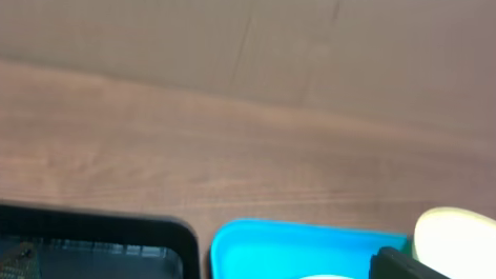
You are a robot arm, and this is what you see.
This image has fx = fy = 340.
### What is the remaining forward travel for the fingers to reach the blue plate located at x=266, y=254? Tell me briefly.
7.2 inches or so.

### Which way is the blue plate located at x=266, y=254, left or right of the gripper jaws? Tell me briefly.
The answer is right.

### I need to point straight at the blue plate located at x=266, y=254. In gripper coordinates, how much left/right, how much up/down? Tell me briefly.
Move 2.4 inches right and 6.9 inches down.

